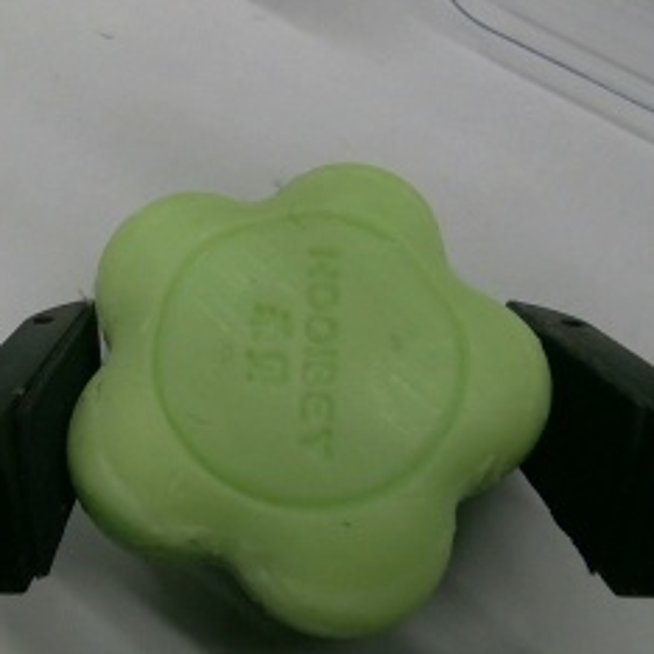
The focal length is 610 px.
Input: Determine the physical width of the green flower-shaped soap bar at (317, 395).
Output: 5.2 centimetres.
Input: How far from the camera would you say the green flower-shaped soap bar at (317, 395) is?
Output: 6.5 centimetres.
